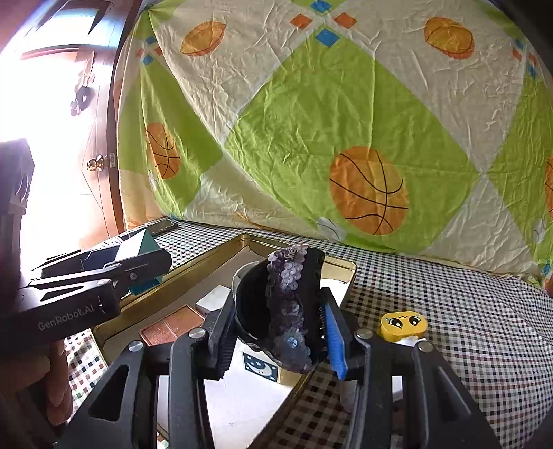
<question>How far into the scene is the spot at (327,328), counting from the camera (cm)?</question>
<answer>9 cm</answer>
<question>Any idea how far the spot at (436,135) is from the yellow face toy seen at (403,325) (cm)?</question>
<answer>32 cm</answer>
<question>Say the depth of the white box seen at (214,299). Measure in cm.</question>
<answer>24 cm</answer>
<question>Looking at this photo, would you say the yellow face toy seen at (403,325) is nearer to the camera than the blue moon card seen at (261,368)? Reply YES or NO.</question>
<answer>NO</answer>
